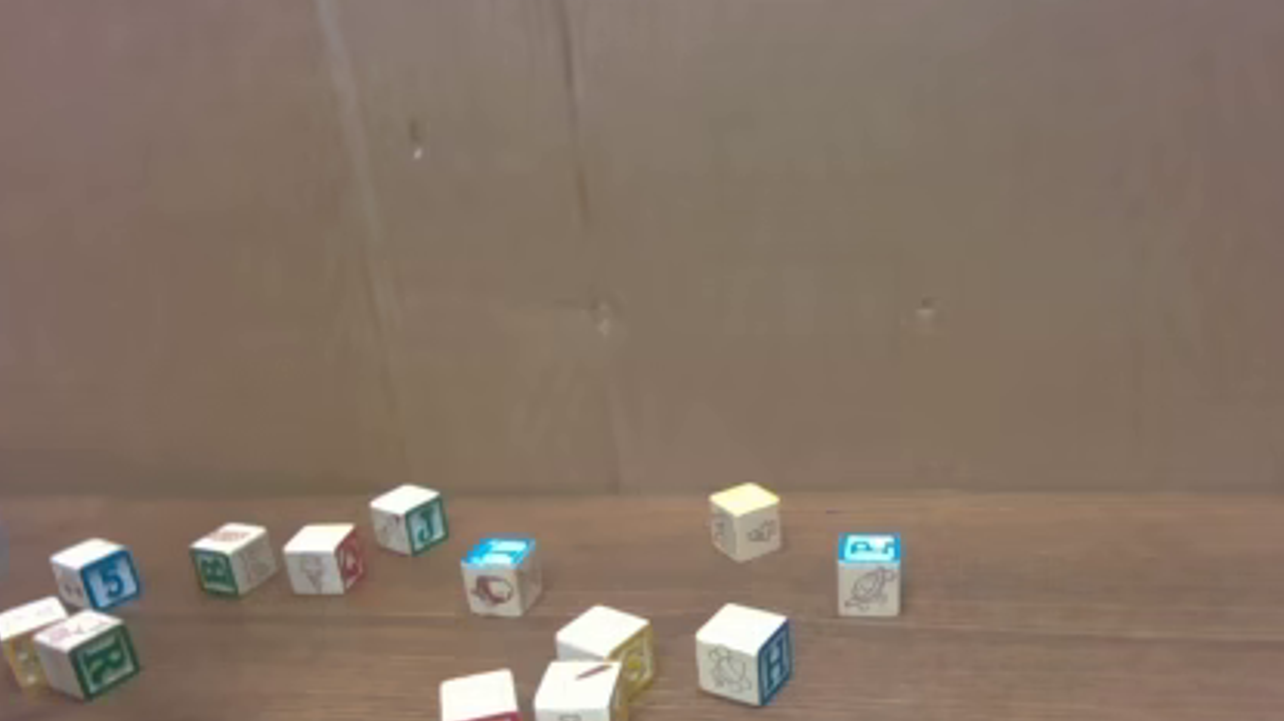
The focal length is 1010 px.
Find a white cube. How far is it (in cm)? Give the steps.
Position in the image: (583, 707)
Opposite edges: (533, 710), (626, 710)
Size in pixels = 626 - 533 = 93 px
Actual size ~ 3.7 cm
Distance = focal length * actual size / size in pixels = 1010 * 3.7 / 93 = 40.2 cm
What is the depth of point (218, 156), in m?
0.597
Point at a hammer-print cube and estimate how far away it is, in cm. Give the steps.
Position in the image: (320, 552)
Opposite edges: (286, 558), (363, 558)
Size in pixels = 363 - 286 = 77 px
Actual size ~ 4.1 cm
Distance = focal length * actual size / size in pixels = 1010 * 4.1 / 77 = 53.8 cm
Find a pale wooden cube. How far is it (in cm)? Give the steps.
Position in the image: (747, 632)
Opposite edges: (744, 608), (744, 703)
Size in pixels = 703 - 608 = 95 px
Actual size ~ 4.1 cm
Distance = focal length * actual size / size in pixels = 1010 * 4.1 / 95 = 43.6 cm
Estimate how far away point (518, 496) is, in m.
0.662
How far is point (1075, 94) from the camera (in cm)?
50.2
